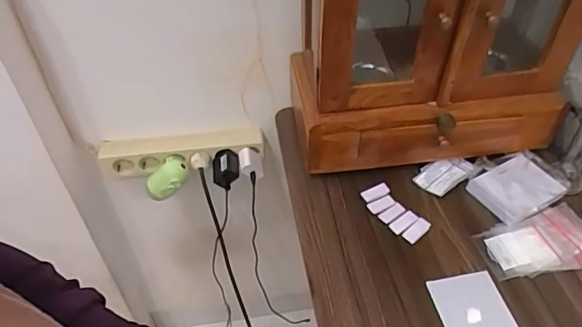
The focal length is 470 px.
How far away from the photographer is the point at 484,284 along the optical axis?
1.946ft

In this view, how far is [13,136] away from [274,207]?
19.32 inches

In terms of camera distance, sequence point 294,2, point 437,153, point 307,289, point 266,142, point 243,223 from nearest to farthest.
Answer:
point 437,153, point 294,2, point 266,142, point 243,223, point 307,289

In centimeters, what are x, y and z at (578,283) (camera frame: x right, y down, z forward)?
(36.2, 15.2, 59.3)

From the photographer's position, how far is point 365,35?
0.740m

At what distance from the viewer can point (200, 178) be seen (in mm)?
860

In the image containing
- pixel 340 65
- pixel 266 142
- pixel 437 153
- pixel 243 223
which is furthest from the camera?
pixel 243 223

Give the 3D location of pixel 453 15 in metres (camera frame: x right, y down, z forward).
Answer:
(0.192, -0.175, 0.558)

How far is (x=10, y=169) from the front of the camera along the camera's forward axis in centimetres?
74.7

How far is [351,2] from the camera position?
555 mm

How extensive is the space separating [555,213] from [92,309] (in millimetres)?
600

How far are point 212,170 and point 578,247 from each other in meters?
0.574

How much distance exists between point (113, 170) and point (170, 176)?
12.1 cm

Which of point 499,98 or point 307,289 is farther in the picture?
point 307,289

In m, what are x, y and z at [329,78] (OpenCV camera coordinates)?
(0.051, -0.112, 0.621)

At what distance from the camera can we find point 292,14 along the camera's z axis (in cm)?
82.5

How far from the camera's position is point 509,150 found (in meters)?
0.721

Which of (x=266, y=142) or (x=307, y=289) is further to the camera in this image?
(x=307, y=289)

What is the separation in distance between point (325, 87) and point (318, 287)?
0.852ft

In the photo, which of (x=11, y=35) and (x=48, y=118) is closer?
(x=11, y=35)

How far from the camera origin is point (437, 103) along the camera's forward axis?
0.655 meters

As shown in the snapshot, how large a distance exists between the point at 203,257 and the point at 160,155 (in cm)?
38.5

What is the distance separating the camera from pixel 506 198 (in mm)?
651
